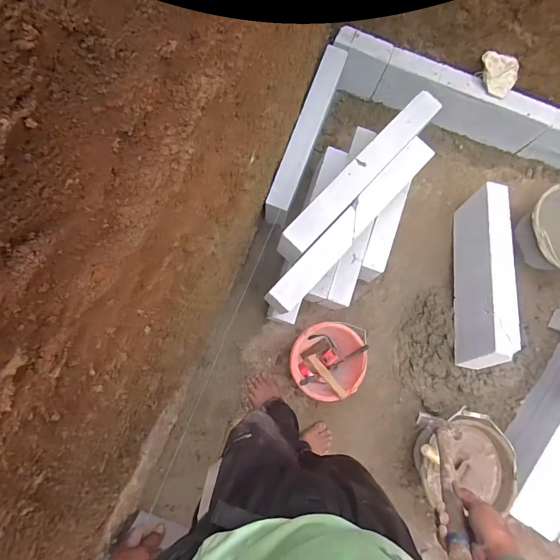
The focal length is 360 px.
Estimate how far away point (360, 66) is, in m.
1.269
